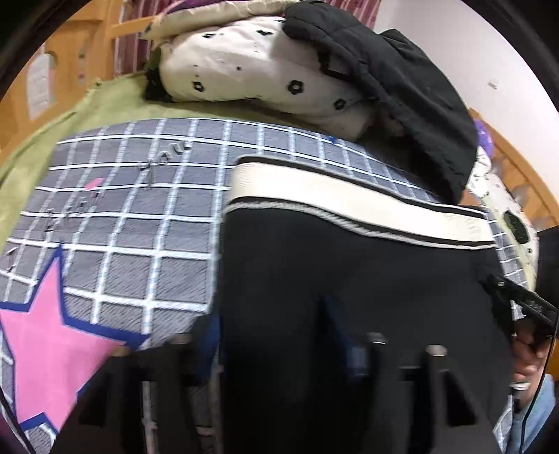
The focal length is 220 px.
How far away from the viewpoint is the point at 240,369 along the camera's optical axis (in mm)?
92

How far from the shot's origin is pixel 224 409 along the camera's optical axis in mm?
80

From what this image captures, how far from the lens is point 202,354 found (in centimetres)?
7.2

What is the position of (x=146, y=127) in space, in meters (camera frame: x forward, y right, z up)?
(0.203, -0.160, 0.142)

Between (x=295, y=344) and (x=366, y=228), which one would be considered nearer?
(x=295, y=344)

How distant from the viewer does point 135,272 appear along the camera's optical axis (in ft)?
0.418

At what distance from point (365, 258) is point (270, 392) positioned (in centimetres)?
10.1

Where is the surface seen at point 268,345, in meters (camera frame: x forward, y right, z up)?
(0.101, -0.004, -0.052)

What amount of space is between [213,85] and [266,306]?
356 mm

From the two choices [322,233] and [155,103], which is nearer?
[322,233]

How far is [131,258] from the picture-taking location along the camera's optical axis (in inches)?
5.22

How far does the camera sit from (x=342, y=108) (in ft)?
1.071

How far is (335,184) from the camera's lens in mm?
145

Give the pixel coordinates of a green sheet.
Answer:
(87, 112)

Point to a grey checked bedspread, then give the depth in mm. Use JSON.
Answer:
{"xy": [140, 227], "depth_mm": 150}

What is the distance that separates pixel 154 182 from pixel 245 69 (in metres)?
0.233

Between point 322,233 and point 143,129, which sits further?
point 143,129

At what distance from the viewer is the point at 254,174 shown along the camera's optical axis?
0.138 meters

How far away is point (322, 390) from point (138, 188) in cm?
21.9

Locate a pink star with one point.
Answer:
(45, 332)
